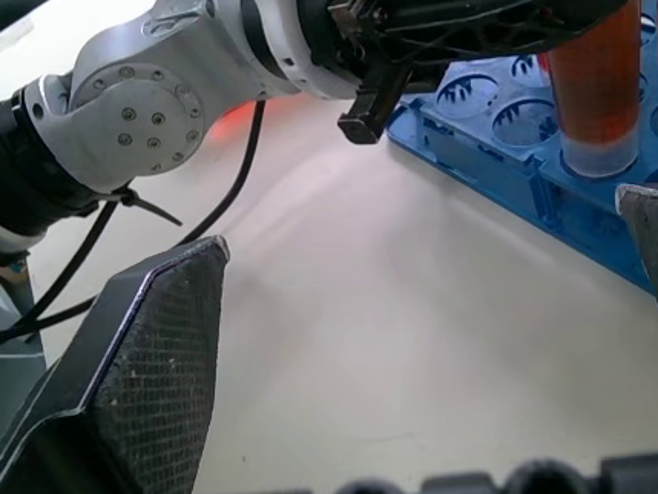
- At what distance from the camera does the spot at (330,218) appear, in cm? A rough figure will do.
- 32 cm
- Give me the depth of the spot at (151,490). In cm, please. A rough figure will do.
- 7 cm
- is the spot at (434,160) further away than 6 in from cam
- yes
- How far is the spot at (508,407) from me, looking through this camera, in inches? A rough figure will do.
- 9 in
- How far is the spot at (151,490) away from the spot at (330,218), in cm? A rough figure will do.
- 26 cm
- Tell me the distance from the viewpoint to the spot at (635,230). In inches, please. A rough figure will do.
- 4 in
